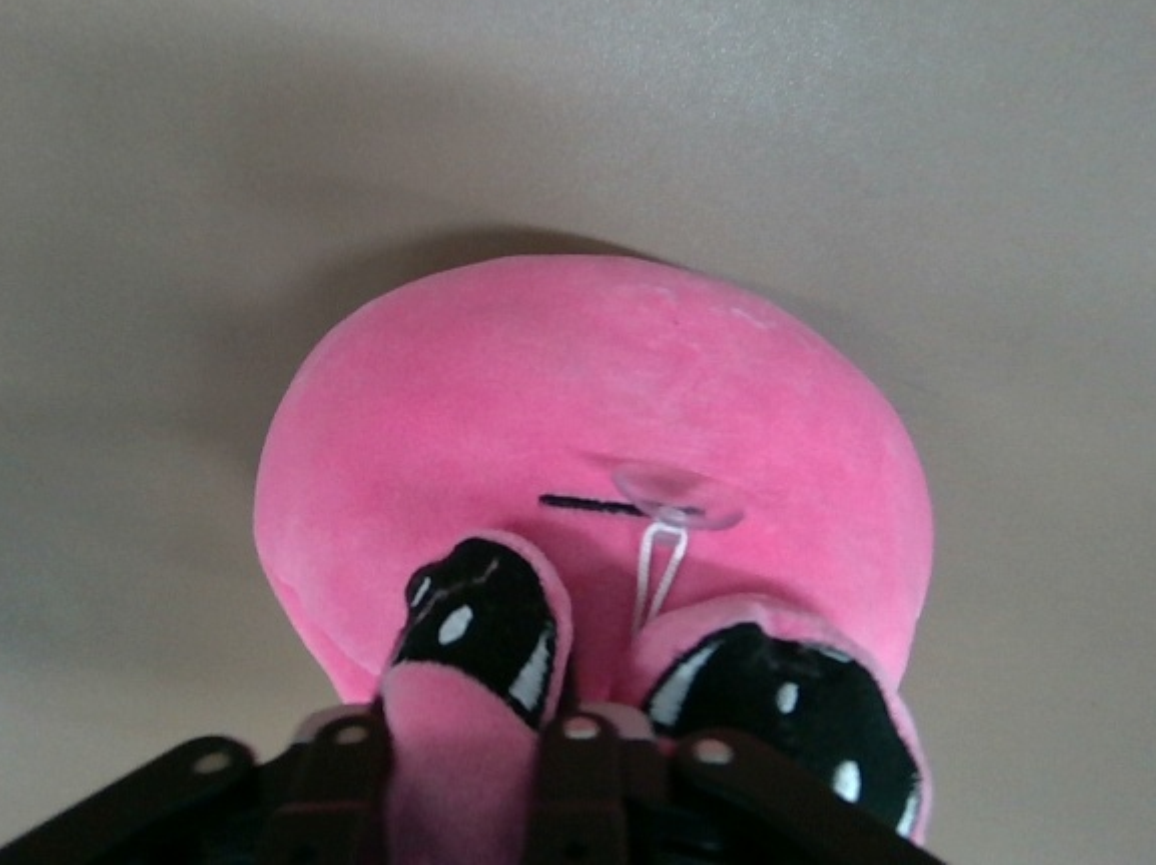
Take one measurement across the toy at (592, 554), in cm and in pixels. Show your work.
Actual size ~ 18.8 cm
Opposite edges: (267, 572), (931, 537)
Size in the image = sqrt((931 - 267)**2 + (572 - 537)**2) = 665 px
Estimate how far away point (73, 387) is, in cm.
26.9
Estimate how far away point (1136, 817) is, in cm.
36.5
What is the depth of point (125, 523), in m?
0.291
